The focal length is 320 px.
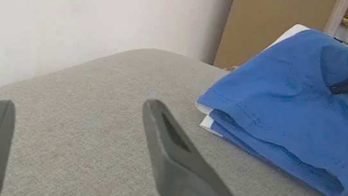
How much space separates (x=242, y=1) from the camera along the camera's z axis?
97.0 cm

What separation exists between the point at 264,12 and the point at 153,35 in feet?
1.08

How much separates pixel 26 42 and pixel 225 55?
0.68 m

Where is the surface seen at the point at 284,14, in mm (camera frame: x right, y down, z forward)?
(285, -223, 918)

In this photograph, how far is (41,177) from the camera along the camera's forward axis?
232mm

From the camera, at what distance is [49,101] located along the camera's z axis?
0.32 m

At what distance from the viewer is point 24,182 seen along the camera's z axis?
0.22 m

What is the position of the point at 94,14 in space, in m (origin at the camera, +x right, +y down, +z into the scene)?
(-0.155, -0.165, 0.611)

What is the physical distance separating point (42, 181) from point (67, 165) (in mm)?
24

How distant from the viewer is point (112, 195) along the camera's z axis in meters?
0.23

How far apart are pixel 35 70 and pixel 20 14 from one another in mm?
113

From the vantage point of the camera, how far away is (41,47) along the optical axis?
21.01 inches

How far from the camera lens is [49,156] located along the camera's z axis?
25.2 centimetres

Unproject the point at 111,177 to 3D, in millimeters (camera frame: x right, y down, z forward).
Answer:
(-47, 61, 247)

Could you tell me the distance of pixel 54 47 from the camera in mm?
560

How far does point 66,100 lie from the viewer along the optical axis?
0.33 metres

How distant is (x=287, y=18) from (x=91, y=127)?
2.488 feet
